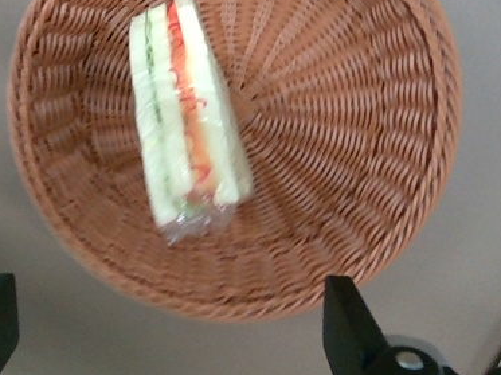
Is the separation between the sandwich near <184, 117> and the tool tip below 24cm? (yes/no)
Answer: yes
